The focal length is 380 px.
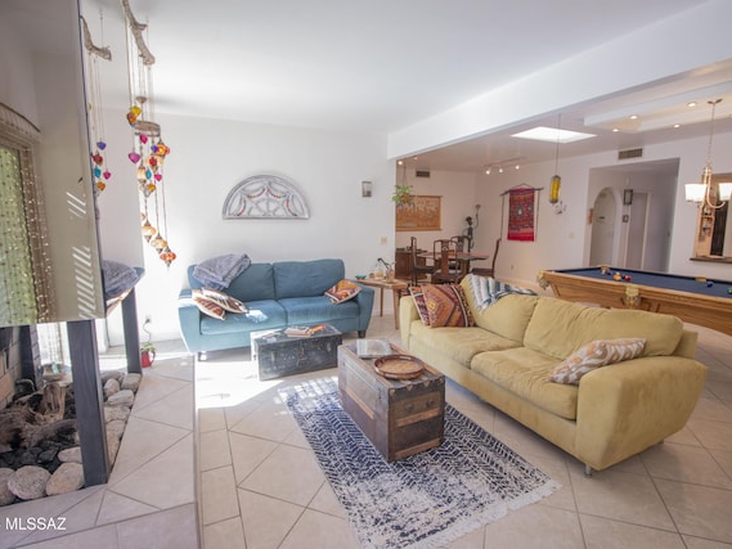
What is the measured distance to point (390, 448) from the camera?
2133mm

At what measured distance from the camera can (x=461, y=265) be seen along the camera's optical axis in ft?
22.3

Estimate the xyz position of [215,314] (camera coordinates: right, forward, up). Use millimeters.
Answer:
(-1375, 3502, -365)

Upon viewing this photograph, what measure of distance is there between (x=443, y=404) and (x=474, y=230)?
7.14 metres

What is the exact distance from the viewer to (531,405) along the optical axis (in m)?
2.30

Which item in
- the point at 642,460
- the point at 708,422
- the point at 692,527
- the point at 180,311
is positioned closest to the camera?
the point at 692,527

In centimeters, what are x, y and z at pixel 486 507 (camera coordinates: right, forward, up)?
(58, 184, -112)

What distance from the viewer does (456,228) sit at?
8.71 m

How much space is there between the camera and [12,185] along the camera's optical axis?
4.36ft

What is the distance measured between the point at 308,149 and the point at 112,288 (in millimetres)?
3039

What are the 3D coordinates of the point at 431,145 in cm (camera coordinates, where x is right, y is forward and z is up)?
(72, 423, 142)

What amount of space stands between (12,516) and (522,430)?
258 cm

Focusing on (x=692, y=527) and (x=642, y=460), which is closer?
(x=692, y=527)

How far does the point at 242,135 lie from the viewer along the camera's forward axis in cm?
433

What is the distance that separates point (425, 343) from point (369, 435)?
1.14 m

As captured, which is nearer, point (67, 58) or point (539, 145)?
point (67, 58)

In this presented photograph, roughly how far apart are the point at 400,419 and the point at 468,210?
24.1 feet

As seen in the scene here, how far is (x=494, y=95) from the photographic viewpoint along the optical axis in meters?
3.29

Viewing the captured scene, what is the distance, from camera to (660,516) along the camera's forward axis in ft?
5.92

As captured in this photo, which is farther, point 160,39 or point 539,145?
point 539,145

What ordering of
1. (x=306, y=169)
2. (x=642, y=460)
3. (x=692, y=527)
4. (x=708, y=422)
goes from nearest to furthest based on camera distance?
(x=692, y=527), (x=642, y=460), (x=708, y=422), (x=306, y=169)

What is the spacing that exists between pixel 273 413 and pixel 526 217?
652cm

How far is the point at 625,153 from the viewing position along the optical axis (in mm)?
5769
